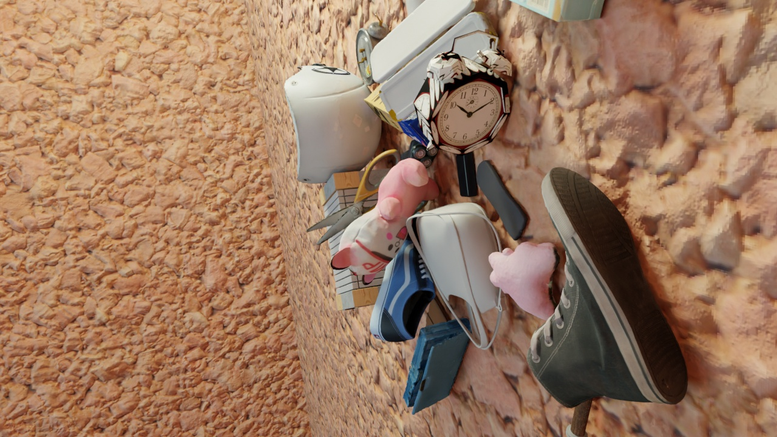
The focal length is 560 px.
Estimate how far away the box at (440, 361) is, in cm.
97.0
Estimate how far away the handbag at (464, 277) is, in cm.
81.3
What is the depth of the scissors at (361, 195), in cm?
97.0
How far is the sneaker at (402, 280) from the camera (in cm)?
95.0
